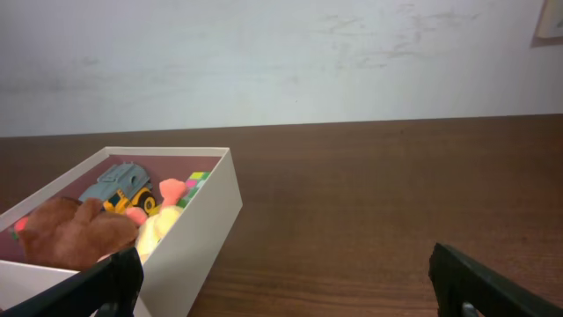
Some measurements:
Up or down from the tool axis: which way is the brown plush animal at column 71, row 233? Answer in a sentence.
To aim directly at the brown plush animal at column 71, row 233, the end effector must shift, in its own frame, down.

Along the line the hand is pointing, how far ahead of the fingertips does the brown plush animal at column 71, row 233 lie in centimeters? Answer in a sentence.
The forward distance from the fingertips along the gripper's axis to the brown plush animal at column 71, row 233 is 14.3cm.

